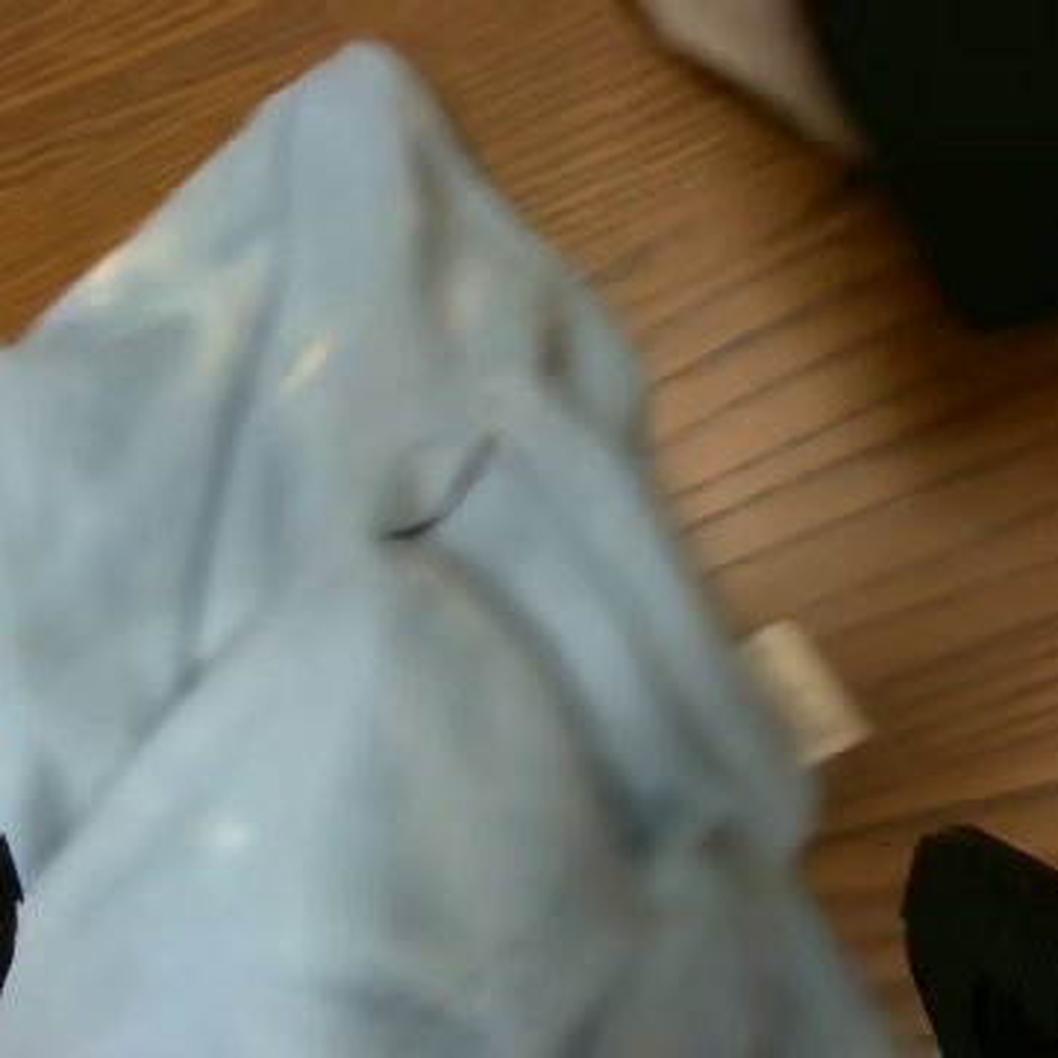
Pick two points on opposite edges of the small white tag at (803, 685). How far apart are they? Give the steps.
Actual size: about 2.8 cm
Endpoints: (769, 623), (841, 754)
Size in the image = sqrt((841 - 769)^2 + (754 - 623)^2) = 149 px
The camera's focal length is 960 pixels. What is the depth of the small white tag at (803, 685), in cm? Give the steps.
Depth = focal length * actual size / size in the image = 960 * 2.8 / 149 = 18.0 cm
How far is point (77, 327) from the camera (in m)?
0.194
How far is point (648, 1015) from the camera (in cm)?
16.8
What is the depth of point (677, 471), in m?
0.192
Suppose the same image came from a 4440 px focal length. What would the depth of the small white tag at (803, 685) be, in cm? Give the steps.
Depth = focal length * actual size / size in the image = 4440 * 2.8 / 149 = 83.4 cm
